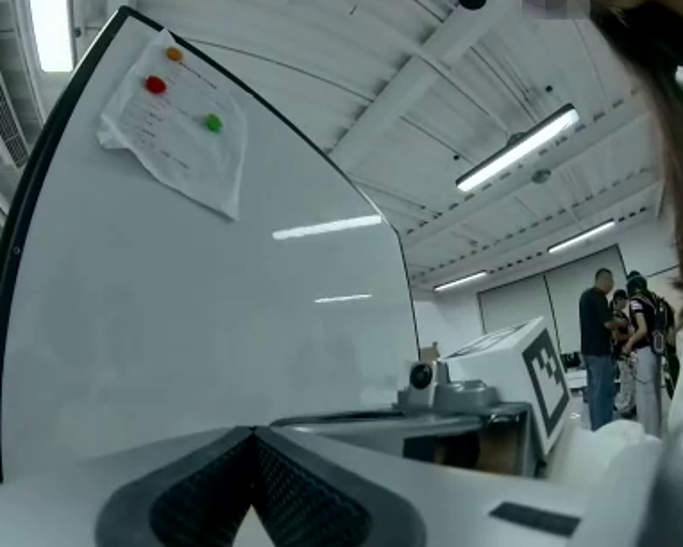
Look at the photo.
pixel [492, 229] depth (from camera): 423.8 cm.
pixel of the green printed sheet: Not visible.
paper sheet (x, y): [177, 134]
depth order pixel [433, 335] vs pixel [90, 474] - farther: Pixel [433, 335].
